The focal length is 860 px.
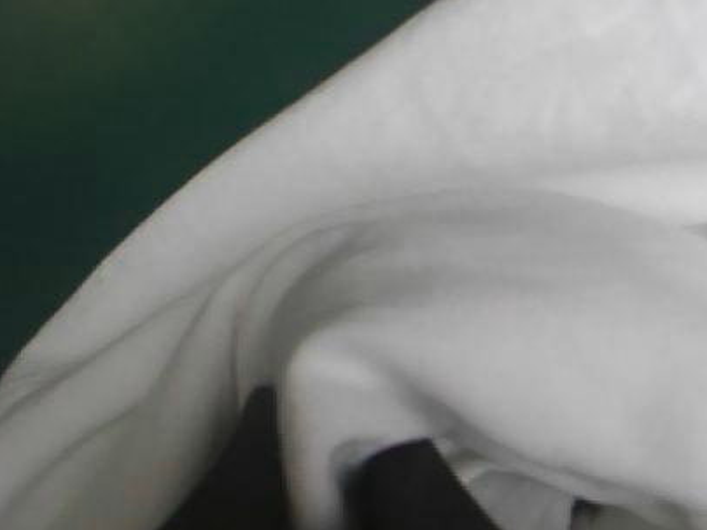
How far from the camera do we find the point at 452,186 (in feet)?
0.454

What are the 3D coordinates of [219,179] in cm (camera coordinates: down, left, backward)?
(-1.4, 2.1, -13.7)

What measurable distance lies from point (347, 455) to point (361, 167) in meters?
0.052

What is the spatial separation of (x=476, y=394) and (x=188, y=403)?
0.142ft

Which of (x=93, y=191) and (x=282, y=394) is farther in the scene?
(x=93, y=191)

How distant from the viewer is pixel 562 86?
136 millimetres

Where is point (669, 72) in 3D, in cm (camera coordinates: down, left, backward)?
(-3.0, -4.9, -13.6)

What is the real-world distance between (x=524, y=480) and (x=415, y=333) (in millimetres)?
28

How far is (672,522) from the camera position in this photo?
0.129 m

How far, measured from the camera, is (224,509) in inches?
3.42

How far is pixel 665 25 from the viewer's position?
137 mm

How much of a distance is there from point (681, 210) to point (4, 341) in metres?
0.122

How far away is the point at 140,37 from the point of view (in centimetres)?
15.9

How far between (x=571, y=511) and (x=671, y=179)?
52 millimetres

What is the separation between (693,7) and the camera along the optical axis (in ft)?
0.450

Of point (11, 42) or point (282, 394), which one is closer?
point (282, 394)

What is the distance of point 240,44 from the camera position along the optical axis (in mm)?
157

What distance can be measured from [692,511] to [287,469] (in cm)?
6.5

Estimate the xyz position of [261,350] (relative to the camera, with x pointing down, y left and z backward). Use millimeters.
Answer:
(13, 14, -131)

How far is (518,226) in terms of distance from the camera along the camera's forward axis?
0.133m
